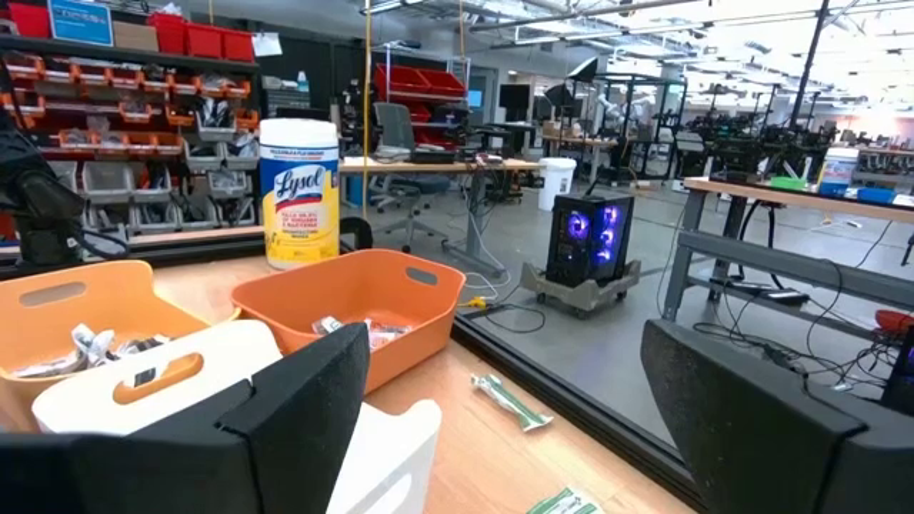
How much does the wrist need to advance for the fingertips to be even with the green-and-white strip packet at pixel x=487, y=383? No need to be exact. Roughly 268 millimeters.
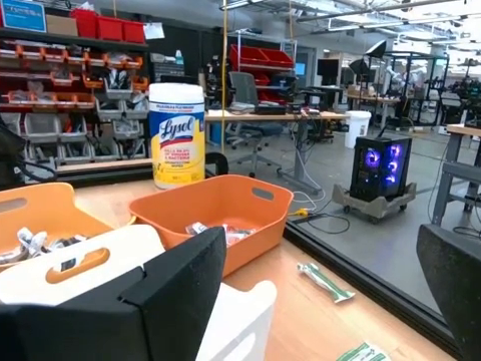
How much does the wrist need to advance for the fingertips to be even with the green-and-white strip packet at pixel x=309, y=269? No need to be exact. Roughly 268 millimeters.
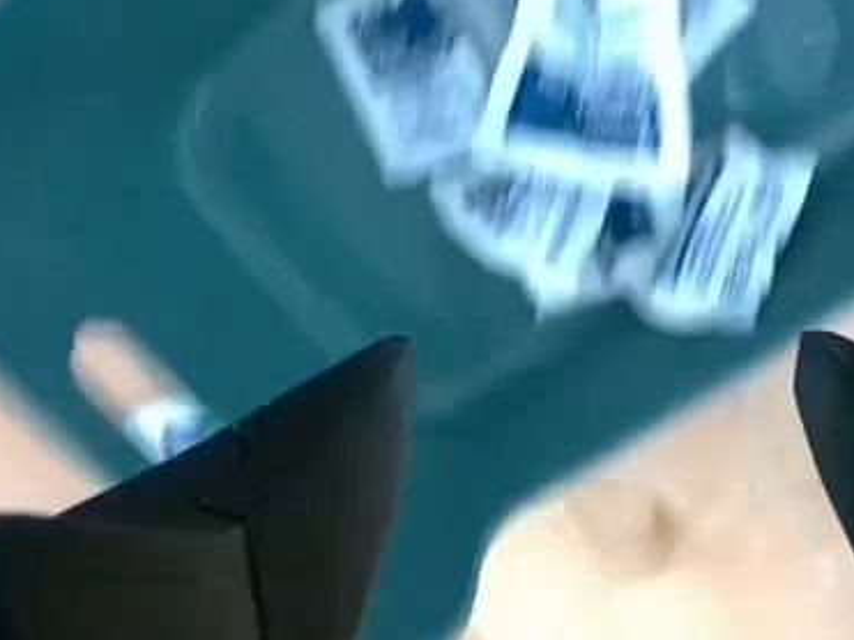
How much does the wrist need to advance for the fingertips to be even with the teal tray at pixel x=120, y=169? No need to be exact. Roughly 71 millimeters.
